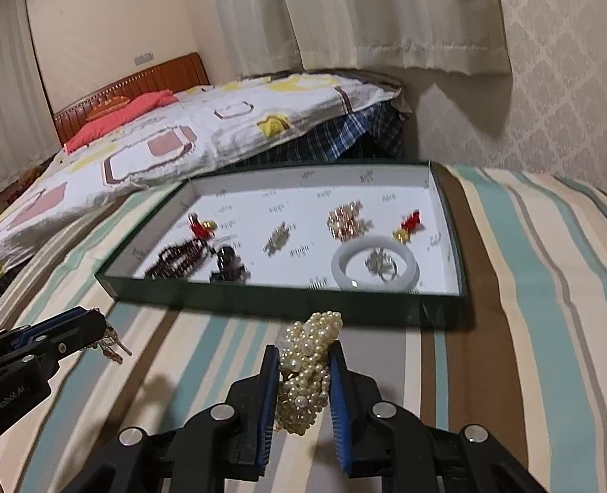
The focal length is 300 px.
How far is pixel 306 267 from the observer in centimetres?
26.1

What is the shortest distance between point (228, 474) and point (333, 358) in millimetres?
58

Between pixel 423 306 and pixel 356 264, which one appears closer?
pixel 423 306

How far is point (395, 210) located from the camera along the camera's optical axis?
1.013ft

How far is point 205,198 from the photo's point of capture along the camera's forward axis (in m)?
0.42

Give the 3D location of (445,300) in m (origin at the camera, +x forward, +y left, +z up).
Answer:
(0.169, -0.087, -0.031)

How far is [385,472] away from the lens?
5.6cm

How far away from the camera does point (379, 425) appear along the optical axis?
2.64 inches

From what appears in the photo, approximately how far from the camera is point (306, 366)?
0.356ft

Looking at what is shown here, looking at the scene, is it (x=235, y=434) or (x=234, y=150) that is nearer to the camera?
(x=235, y=434)

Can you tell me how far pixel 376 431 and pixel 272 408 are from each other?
1.33 inches

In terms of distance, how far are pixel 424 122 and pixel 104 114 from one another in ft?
6.98

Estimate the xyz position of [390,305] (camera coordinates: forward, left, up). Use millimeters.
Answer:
(181, -55, -36)

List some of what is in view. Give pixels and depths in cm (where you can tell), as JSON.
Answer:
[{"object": "green tray", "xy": [271, 297], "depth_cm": 20.3}, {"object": "gold chain", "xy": [110, 344]}]

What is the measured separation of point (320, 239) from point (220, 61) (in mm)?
2411

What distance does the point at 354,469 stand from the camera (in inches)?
2.27

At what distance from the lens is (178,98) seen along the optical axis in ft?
6.68

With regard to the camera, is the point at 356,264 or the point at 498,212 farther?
the point at 498,212
